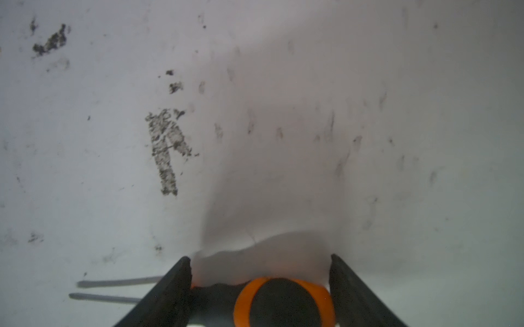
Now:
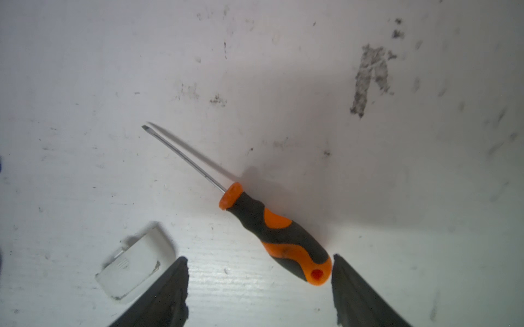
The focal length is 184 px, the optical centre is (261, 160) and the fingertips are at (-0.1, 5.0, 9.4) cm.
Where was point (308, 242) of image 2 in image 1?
out of view
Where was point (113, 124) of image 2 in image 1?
out of view
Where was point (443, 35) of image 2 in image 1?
[223, 64]
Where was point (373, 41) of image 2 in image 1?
[153, 107]
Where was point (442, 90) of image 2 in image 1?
[250, 124]
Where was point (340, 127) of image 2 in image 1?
[159, 215]
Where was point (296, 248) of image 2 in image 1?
out of view
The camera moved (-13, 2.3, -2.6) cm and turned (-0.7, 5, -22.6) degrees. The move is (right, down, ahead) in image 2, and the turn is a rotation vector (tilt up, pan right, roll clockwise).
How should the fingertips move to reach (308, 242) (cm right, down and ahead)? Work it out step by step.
Match in image 1: out of view, so can't triangulate
Depth ≈ 11.3 cm
Right of the camera ≈ 2.9 cm
Down from the camera ≈ 4.7 cm
Offset = (right, down, depth) − fingertips = (2.9, 4.7, 11.3) − (-0.1, 5.0, 9.4) = (3.0, -0.3, 1.9) cm
Would the fingertips close on that exact spot? no
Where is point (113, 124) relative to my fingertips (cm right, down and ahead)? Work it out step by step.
Match in image 1: out of view, so can't triangulate
Depth ≈ 13.3 cm
Right of the camera ≈ -10.7 cm
Down from the camera ≈ -2.4 cm
Offset = (right, down, depth) − fingertips = (-10.7, -2.4, 13.3) − (-0.1, 5.0, 9.4) = (-10.6, -7.4, 3.9) cm
Would the fingertips close on that exact spot? no
